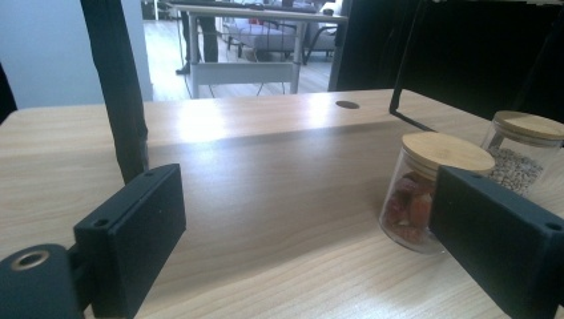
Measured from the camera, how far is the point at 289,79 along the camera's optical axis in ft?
6.178

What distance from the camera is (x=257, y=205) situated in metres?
0.290

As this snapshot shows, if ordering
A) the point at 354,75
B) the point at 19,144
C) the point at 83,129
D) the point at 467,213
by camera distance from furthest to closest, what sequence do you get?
the point at 354,75
the point at 83,129
the point at 19,144
the point at 467,213

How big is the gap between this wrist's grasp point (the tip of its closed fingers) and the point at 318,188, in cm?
21.8

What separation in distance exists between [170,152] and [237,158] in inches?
3.43

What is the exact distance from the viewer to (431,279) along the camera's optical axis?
0.224m

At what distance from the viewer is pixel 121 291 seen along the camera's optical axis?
65 millimetres

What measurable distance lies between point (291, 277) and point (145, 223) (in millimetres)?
164

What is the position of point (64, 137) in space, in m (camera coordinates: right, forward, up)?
(-0.295, 0.388, 0.030)

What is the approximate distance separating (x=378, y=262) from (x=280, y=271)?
3.23 inches

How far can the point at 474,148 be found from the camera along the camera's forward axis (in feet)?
0.765

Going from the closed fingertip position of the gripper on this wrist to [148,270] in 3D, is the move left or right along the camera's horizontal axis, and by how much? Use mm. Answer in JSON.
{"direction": "left", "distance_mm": 45}

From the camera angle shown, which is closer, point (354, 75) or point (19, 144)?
point (19, 144)

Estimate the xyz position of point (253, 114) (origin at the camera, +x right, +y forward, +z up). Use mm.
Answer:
(-52, 526, 82)

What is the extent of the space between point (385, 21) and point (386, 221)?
131.5 centimetres

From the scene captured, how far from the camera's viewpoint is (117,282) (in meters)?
0.064

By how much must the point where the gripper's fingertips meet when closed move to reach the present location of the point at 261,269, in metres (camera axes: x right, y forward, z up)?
(-0.025, 0.106, -0.076)

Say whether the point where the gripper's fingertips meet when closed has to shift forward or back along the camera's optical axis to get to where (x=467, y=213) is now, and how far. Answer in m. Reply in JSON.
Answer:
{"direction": "back", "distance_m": 0.030}

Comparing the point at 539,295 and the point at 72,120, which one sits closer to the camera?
the point at 539,295

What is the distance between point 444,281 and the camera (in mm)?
224

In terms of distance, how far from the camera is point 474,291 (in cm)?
21.7

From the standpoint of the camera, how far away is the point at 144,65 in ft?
5.695

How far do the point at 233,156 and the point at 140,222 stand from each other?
308mm

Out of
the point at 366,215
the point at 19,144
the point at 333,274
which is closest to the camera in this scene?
the point at 333,274

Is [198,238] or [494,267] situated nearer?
[494,267]

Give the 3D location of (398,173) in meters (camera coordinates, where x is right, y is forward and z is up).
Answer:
(0.099, 0.246, -0.012)

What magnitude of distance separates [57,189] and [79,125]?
181 millimetres
